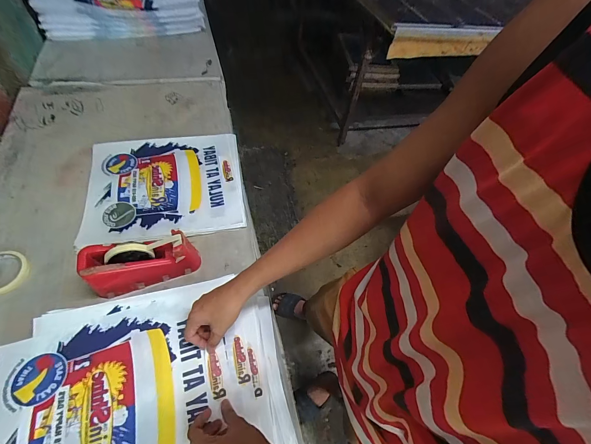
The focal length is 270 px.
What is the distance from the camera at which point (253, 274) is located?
45.8 centimetres

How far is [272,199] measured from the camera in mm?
1765

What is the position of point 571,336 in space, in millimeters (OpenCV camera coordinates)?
(179, 74, 178)

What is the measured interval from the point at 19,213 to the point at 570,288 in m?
0.977

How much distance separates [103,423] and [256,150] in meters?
1.874

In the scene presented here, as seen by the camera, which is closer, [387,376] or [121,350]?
[387,376]

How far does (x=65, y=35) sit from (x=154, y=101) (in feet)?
2.294

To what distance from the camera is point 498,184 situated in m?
0.227

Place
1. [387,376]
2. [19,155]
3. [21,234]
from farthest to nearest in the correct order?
[19,155]
[21,234]
[387,376]

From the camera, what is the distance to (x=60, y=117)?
2.922 ft

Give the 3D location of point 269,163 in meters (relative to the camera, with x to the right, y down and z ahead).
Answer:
(-0.194, -0.430, 2.035)

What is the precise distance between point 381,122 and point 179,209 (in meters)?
1.862

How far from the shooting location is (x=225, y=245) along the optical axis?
0.670 metres

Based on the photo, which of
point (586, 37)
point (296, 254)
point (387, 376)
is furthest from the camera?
point (296, 254)

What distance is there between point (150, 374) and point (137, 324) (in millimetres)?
95

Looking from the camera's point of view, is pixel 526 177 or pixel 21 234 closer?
pixel 526 177

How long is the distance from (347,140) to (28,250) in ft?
5.890

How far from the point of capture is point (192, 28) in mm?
1364

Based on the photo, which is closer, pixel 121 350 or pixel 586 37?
pixel 586 37

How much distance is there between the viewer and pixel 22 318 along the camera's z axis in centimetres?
53.8

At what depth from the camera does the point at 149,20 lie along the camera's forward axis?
130.1 cm

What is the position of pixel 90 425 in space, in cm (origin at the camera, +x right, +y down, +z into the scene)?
(-32.1, 32.0, 43.2)

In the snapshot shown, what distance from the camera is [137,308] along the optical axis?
52.6 cm
